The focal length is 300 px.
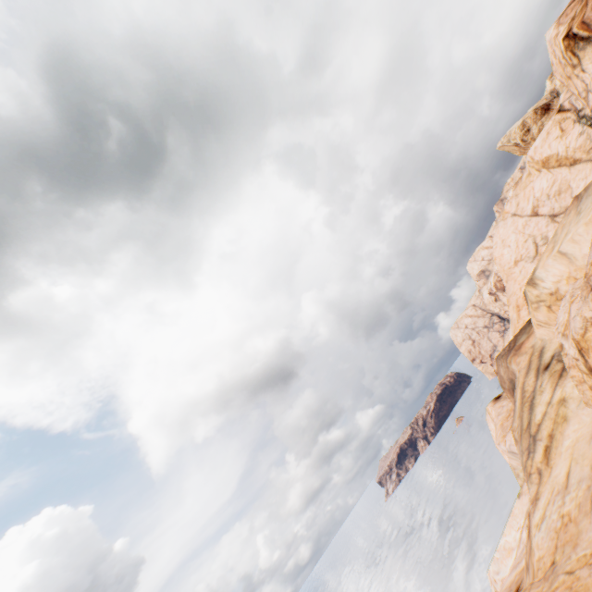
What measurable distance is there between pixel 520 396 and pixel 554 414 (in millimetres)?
2542

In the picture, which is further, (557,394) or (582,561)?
(557,394)

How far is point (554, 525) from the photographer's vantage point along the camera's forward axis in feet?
21.3

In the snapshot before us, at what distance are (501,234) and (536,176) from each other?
4.83m

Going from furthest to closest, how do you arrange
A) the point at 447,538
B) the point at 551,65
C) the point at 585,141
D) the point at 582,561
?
the point at 447,538
the point at 585,141
the point at 551,65
the point at 582,561

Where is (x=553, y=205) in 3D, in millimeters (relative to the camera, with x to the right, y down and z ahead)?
(16577, -5803, 19047)

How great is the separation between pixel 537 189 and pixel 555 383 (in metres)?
16.7

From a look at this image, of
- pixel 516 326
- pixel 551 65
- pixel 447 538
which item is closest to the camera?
pixel 551 65

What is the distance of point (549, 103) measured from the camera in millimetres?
75625

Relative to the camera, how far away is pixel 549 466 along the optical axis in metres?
8.52

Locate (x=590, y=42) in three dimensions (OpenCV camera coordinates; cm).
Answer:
(1016, -876, 1021)

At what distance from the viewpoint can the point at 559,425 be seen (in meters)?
8.88

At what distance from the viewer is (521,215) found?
865 inches

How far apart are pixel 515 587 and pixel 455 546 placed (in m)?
84.1

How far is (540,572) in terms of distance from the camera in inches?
237

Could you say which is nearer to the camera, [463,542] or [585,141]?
[585,141]

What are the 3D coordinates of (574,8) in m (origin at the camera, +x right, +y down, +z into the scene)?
(10.03, -10.32, 10.64)

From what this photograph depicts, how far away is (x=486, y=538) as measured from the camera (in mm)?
59469

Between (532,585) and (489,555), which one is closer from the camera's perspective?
(532,585)

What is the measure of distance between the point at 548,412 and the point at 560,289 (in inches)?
157

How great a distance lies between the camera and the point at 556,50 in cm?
1195

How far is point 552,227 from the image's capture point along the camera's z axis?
19.1 meters

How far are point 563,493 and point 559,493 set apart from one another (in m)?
0.28
